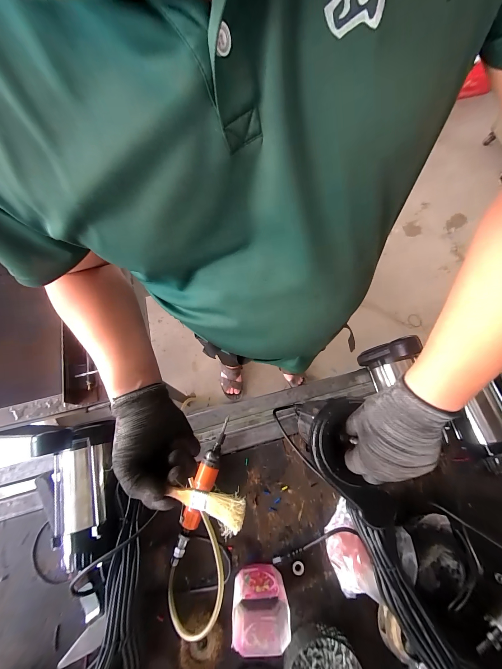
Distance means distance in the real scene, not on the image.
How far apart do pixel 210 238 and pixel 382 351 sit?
0.45 metres

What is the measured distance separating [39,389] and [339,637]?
123.5 centimetres

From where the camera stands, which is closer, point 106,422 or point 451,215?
point 106,422

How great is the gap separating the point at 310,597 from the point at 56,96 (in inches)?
29.91

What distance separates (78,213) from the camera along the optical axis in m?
0.19

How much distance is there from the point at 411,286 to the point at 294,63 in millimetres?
1770

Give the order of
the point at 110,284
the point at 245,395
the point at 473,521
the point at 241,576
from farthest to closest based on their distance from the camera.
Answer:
the point at 245,395, the point at 473,521, the point at 241,576, the point at 110,284

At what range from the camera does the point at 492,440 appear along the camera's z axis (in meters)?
0.52

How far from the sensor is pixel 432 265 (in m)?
1.60

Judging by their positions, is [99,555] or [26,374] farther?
[26,374]

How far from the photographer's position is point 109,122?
154mm

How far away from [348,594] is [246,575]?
0.657ft

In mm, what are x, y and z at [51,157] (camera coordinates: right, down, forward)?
(-131, -116, 169)

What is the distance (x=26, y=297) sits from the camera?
1078 mm

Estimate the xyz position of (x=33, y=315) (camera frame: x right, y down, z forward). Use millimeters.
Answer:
(-922, -81, 1095)

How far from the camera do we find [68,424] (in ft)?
4.10

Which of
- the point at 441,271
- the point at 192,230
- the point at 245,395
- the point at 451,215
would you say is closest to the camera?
the point at 192,230

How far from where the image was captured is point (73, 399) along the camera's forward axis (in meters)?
0.57

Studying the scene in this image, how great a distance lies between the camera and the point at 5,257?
270 mm

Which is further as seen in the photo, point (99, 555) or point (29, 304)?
point (29, 304)

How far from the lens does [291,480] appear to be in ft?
1.82

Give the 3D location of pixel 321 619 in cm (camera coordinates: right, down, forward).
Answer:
(13.0, 52.8, 47.8)

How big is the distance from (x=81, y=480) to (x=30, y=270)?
0.40 m
